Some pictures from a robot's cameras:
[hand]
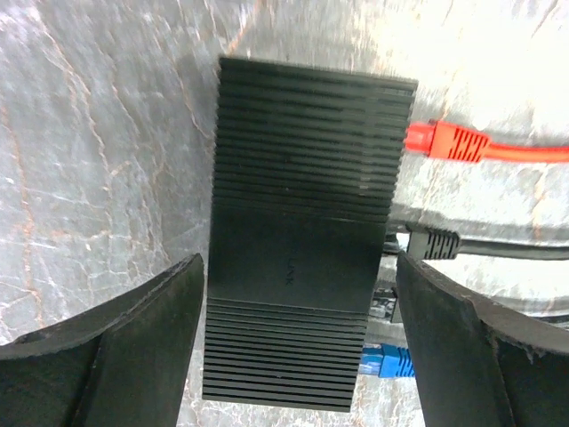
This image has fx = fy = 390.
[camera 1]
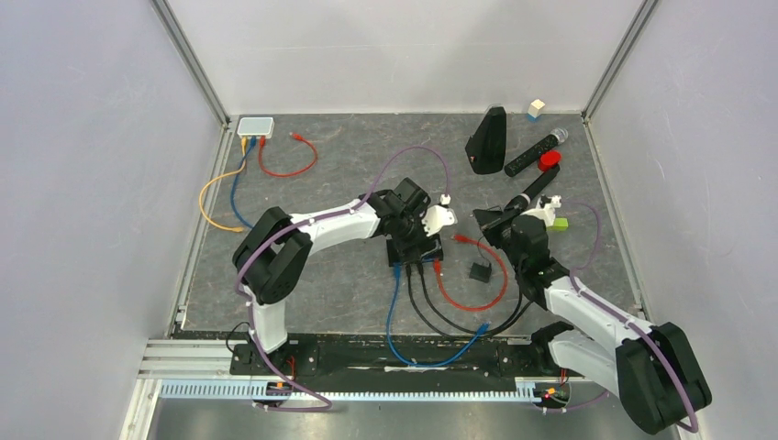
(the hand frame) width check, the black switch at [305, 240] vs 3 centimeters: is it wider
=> Yep.
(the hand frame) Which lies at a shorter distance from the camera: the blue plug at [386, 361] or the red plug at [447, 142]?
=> Pretty sure it's the red plug.
